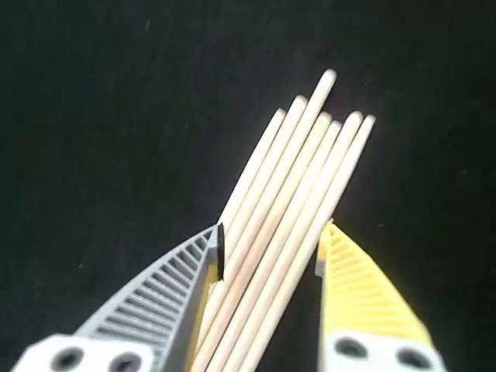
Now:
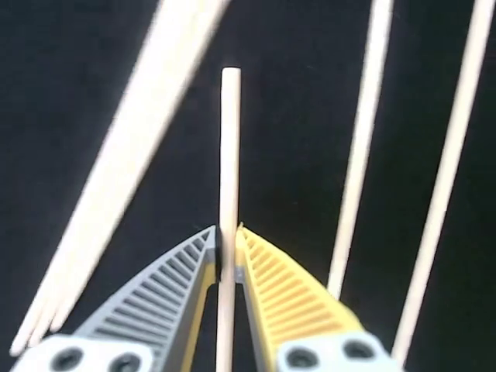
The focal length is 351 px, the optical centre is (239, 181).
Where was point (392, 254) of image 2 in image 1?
out of view
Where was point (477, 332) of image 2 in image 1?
out of view
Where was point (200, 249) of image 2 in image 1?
on the gripper
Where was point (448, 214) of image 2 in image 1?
out of view
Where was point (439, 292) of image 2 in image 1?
out of view
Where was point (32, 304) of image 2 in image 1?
out of view
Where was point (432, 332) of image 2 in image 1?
out of view
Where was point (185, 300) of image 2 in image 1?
on the gripper
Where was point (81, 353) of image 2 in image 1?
on the gripper
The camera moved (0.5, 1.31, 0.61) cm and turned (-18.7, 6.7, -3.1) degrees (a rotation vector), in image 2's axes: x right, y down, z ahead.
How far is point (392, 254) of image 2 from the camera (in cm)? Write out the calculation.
Match in image 1: out of view, so can't triangulate
Depth: about 14.5 cm
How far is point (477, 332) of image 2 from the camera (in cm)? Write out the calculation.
Match in image 1: out of view, so can't triangulate
Depth: about 15.3 cm
